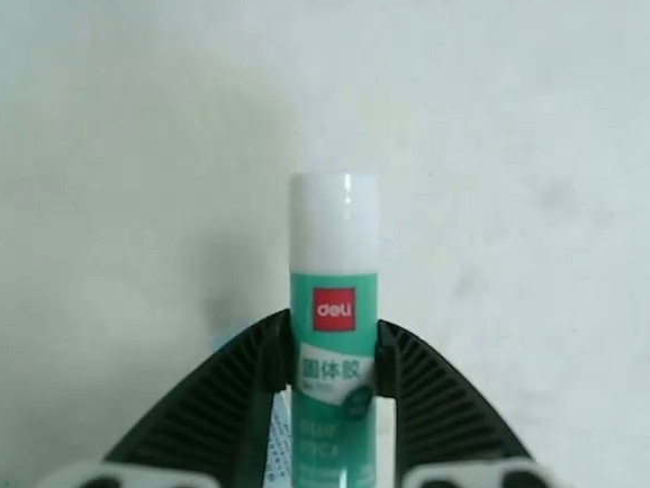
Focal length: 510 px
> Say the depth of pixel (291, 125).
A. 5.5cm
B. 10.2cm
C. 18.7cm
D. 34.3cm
C.
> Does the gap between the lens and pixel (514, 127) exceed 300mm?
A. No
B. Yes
A.
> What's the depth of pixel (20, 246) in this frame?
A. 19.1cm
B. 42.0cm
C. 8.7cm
A.
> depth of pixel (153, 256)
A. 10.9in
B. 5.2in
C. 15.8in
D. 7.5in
D.
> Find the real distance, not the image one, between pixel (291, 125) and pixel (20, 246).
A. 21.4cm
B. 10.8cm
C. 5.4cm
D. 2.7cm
B.
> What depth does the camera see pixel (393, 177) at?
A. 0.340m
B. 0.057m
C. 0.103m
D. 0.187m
D.
